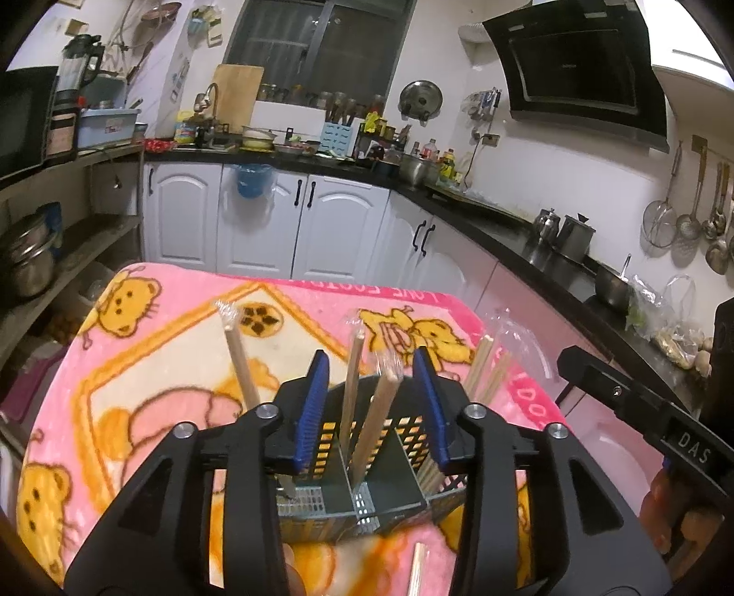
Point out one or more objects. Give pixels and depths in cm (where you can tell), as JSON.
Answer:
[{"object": "pink blanket", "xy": [184, 349], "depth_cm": 33.6}, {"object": "black counter", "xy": [524, 230]}, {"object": "dark perforated utensil holder", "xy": [404, 436], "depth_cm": 21.8}]

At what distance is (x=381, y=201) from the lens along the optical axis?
1.361 metres

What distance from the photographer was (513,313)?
2.000 feet

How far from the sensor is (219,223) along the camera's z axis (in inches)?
47.66

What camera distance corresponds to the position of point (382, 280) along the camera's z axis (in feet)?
4.516

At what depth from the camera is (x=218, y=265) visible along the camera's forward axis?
1329 mm

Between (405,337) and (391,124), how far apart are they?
65.64 inches

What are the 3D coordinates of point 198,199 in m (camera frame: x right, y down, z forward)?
(-0.792, -0.439, 1.115)

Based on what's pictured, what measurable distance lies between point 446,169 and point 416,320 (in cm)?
133.1

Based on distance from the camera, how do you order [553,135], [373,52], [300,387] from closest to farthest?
[300,387] < [553,135] < [373,52]

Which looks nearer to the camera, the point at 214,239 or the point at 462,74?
the point at 214,239

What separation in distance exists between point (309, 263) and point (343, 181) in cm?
46.0

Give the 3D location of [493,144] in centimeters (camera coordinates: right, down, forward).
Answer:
(74.9, -87.6, 138.9)

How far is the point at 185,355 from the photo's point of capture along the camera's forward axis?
32.7 centimetres

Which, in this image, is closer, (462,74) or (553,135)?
(553,135)

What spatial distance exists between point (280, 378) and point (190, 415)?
131 mm

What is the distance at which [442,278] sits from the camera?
920mm

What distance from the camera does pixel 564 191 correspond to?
0.964 meters
